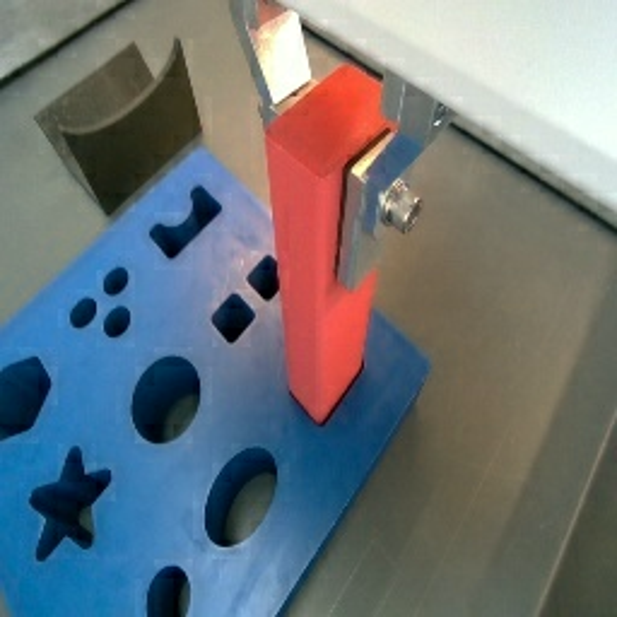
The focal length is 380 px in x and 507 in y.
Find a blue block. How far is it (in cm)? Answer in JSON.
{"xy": [177, 304], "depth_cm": 25.4}
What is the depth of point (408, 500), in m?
0.246
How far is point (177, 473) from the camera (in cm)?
21.1
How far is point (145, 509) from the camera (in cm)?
20.4
